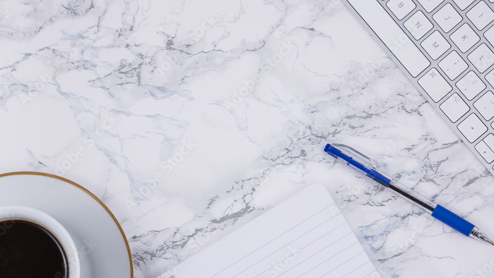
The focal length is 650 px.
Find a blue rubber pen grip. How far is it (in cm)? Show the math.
Position in the image: (453, 220)
Opposite edges: (434, 210), (471, 230)
Size in the image = sqrt((471 - 434)^2 + (230 - 210)^2) = 42 px
Actual size: about 3.2 cm
Distance = focal length * actual size / size in the image = 650 * 3.2 / 42 = 49.5 cm
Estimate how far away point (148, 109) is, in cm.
48.6
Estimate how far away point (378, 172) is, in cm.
49.1
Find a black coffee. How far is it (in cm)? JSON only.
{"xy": [13, 273], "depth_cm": 43.7}
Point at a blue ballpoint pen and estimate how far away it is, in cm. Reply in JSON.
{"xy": [402, 190], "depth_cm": 49.2}
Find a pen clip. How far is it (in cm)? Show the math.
Position in the image: (359, 156)
Opposite edges: (332, 143), (380, 166)
Size in the image = sqrt((380 - 332)^2 + (166 - 143)^2) = 53 px
Actual size: about 4.0 cm
Distance = focal length * actual size / size in the image = 650 * 4.0 / 53 = 49.1 cm
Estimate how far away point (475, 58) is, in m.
0.478
